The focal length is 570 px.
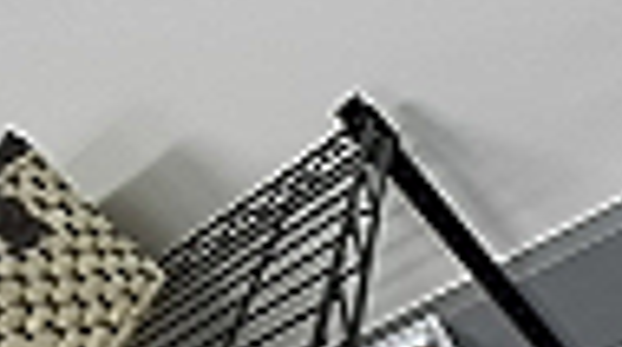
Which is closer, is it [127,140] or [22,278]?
[22,278]

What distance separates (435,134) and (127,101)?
1.006 ft

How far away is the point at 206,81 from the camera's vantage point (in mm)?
552

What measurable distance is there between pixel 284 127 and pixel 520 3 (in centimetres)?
24.0

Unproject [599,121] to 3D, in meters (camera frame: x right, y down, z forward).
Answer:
(0.246, -0.045, 0.466)

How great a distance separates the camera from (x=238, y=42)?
1.705 feet

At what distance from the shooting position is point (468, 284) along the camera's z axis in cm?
56.7

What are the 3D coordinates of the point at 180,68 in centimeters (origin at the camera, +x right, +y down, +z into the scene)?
(-12.2, -9.9, 55.0)

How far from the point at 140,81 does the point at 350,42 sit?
0.22 metres

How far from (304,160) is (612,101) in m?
0.27

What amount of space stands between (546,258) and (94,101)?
1.535 feet

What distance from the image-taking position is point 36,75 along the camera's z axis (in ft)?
1.96

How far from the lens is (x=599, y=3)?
1.387 feet

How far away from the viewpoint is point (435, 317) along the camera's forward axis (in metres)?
0.56

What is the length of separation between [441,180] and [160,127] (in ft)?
0.94

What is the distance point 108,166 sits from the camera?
2.061 ft

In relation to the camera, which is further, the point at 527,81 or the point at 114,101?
the point at 114,101

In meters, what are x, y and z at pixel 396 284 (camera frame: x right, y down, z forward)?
(0.092, 0.119, 0.606)

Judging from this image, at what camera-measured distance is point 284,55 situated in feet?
1.69

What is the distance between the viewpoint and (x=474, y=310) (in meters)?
0.55

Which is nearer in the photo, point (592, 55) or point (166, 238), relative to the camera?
point (592, 55)
